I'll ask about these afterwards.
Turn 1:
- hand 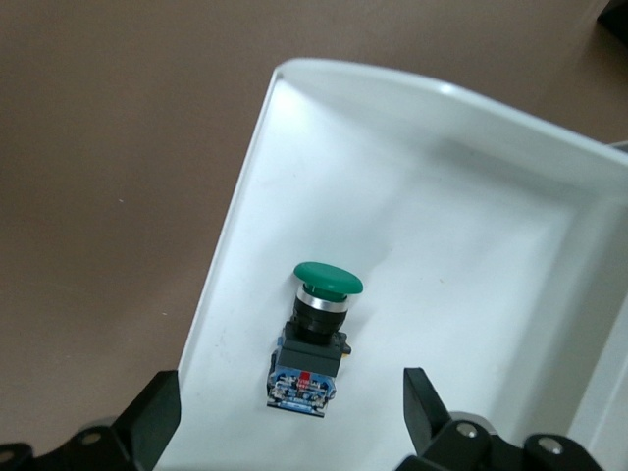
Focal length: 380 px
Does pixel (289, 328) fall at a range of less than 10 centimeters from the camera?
No

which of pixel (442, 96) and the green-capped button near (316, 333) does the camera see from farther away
pixel (442, 96)

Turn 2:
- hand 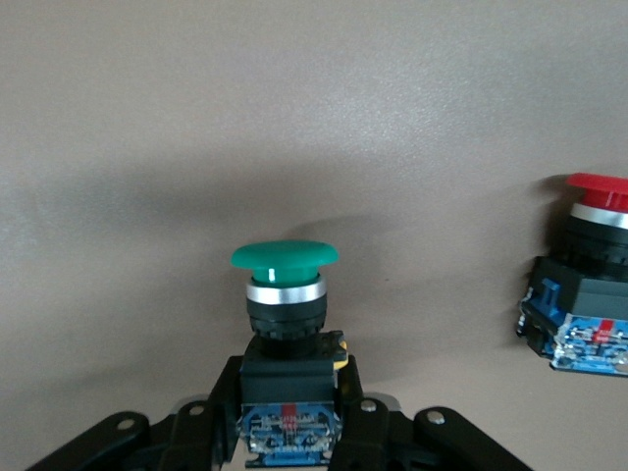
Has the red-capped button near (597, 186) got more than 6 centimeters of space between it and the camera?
Yes

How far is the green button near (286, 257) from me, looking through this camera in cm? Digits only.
12.8

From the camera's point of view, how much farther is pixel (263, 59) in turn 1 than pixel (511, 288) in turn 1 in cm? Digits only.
4.1

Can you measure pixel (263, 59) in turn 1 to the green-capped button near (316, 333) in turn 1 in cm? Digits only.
20.9

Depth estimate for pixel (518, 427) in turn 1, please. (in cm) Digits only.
23.9

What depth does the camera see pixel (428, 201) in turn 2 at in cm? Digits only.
15.9

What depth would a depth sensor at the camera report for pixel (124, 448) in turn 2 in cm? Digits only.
10.0

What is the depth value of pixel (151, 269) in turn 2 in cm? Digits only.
16.3

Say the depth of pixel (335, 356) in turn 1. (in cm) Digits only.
20.5

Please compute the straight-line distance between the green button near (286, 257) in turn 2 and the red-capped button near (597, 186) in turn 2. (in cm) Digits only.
11.5

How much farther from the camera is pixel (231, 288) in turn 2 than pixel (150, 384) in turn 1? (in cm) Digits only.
3.1

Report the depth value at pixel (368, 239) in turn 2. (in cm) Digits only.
16.2

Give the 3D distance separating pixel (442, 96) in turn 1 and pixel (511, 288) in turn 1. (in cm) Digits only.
13.2

